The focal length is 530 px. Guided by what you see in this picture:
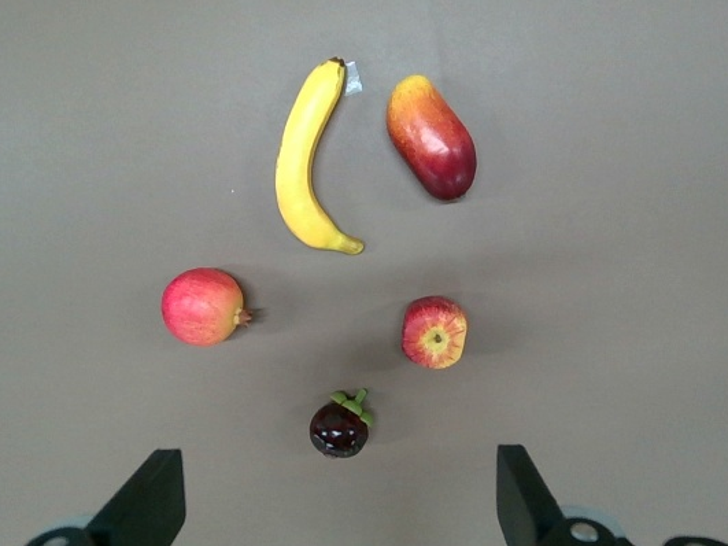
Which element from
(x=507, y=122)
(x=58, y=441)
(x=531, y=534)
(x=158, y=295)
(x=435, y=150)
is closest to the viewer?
(x=531, y=534)

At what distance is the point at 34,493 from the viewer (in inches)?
24.86

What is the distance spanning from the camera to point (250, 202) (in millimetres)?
547

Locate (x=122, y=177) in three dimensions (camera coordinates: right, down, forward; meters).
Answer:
(-0.248, -0.098, 0.548)

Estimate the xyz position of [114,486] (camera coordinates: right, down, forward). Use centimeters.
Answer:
(-28.9, 24.7, 62.5)

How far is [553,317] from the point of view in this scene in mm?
558

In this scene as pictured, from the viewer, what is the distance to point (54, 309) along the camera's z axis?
58.2cm

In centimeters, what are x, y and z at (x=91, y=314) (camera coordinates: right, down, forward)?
(-29.6, 4.5, 58.1)

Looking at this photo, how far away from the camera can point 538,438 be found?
0.587m

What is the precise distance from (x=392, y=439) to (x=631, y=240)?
332 mm

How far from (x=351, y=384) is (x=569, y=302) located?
249 mm

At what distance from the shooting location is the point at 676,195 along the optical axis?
52.5 cm

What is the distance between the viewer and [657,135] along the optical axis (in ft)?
1.687

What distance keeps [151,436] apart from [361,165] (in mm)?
385

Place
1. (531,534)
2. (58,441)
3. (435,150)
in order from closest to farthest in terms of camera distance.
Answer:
(531,534) < (435,150) < (58,441)

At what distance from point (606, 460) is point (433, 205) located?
0.346 m

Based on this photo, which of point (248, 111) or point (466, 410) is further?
point (466, 410)

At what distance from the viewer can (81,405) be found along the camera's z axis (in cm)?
60.5

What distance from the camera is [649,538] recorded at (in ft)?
1.991

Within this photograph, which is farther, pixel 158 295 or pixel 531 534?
pixel 158 295

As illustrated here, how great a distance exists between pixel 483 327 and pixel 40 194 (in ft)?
1.590

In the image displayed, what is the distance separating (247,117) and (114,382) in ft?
1.072

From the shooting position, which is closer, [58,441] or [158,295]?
[158,295]
